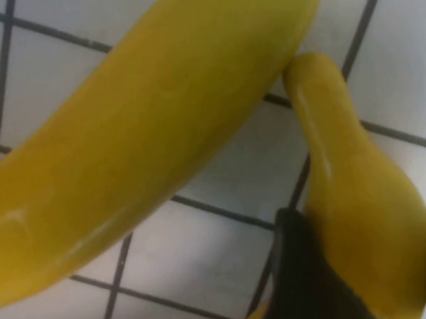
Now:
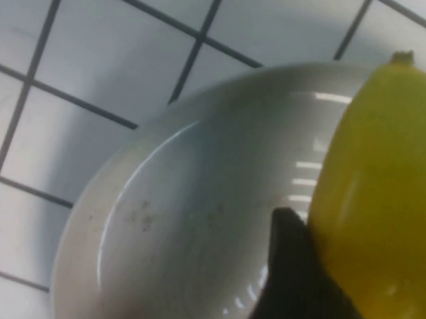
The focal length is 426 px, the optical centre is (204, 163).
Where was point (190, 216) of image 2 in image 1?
out of view
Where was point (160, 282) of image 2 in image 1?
out of view
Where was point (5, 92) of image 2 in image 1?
out of view
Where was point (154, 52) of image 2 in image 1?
out of view
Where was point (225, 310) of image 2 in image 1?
out of view
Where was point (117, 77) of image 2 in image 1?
out of view
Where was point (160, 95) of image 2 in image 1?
out of view
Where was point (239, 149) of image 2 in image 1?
out of view
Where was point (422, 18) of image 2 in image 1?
out of view
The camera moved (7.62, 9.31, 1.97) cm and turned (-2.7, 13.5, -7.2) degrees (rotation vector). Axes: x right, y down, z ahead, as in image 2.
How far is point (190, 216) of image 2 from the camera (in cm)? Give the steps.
Same point in image 1: out of view, so can't triangulate
Depth ≈ 17.4 cm
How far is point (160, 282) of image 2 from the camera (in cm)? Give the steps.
Same point in image 1: out of view, so can't triangulate
Depth ≈ 18.4 cm
